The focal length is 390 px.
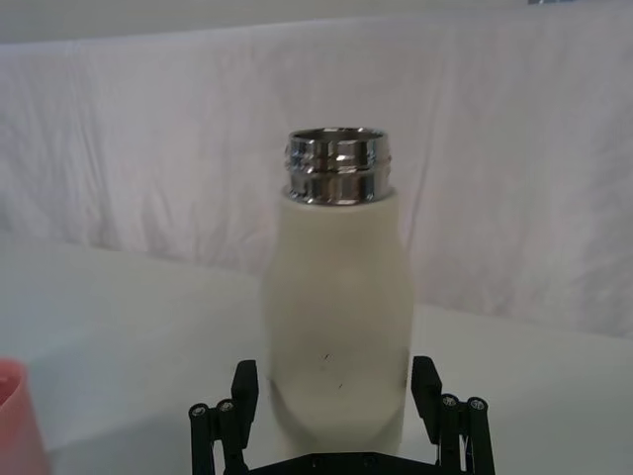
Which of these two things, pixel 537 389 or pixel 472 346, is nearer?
pixel 537 389

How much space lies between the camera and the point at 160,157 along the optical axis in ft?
1.944

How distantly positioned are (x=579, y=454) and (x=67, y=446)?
0.364 metres

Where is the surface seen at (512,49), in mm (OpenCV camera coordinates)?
(191, -192, 382)

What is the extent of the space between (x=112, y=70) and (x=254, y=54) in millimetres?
242

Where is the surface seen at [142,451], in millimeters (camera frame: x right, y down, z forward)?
(-127, 149, 277)

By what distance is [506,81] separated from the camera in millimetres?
393

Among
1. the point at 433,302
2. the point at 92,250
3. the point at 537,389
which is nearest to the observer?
the point at 537,389

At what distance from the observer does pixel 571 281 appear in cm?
43.9

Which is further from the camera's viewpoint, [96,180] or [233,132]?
[96,180]

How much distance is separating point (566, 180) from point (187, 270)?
0.475 meters

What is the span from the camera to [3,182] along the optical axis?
2.442 ft

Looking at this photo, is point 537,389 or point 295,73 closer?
point 537,389

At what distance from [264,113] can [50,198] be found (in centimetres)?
48.4

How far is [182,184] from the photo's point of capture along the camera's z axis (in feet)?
1.955

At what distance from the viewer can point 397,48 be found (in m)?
0.419

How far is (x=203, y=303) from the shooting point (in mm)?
463

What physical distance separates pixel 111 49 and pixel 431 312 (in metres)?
0.568

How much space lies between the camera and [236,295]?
1.568 feet

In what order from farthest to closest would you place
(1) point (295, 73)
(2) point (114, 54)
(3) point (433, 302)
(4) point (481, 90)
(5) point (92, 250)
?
(5) point (92, 250), (2) point (114, 54), (3) point (433, 302), (1) point (295, 73), (4) point (481, 90)

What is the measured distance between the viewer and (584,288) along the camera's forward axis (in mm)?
436

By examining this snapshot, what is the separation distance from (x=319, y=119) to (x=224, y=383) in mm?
320

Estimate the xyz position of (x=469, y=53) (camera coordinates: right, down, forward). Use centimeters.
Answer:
(15.3, -19.4, 39.6)
